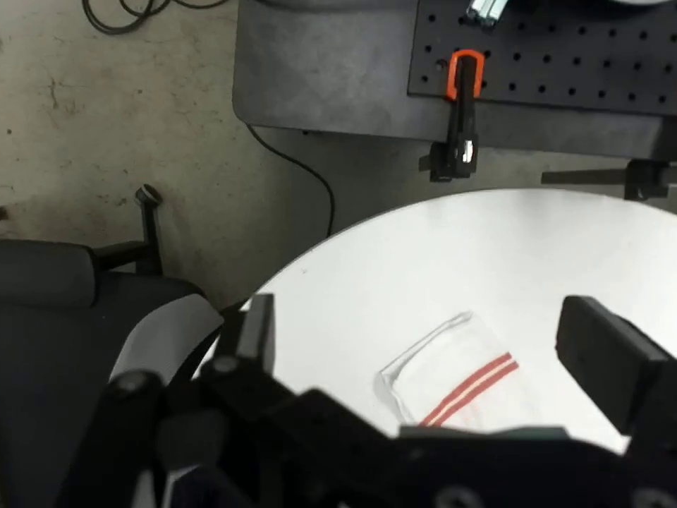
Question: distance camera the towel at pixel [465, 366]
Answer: 63.5 cm

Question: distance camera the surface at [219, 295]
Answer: 142.2 cm

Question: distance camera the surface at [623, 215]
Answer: 60.7 cm

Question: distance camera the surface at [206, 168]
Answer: 136.7 cm

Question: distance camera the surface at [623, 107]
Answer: 52.1 cm

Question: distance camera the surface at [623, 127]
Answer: 53.8 cm

